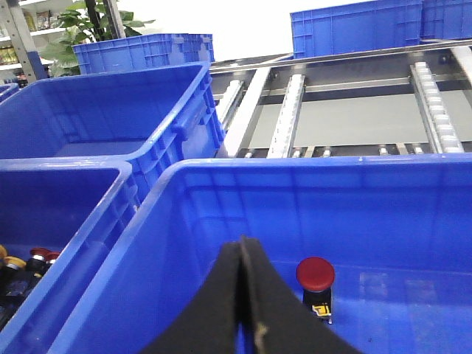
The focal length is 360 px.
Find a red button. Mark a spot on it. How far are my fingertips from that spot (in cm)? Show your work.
Where the fingertips would meet: at (240, 267), depth ≈ 11.7 cm
Red button: at (315, 272), depth ≈ 35.7 cm
Ahead = object depth − fingertip depth = 35.7 − 11.7 = 24.0 cm
Right of the fingertips ≈ 7.5 cm
Down from the fingertips ≈ 7.0 cm
Straight-line distance = √(ahead² + right² + down²) = √(24.0² + 7.5² + 7.0²) = 26.1 cm
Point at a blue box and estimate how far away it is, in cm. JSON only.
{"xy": [151, 118], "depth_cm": 76.3}
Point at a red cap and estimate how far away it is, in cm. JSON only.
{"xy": [38, 251], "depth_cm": 50.6}
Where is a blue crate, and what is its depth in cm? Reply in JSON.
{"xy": [382, 23], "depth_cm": 109.9}
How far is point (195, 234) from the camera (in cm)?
44.2
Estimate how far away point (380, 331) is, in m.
0.370
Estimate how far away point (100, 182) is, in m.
0.452
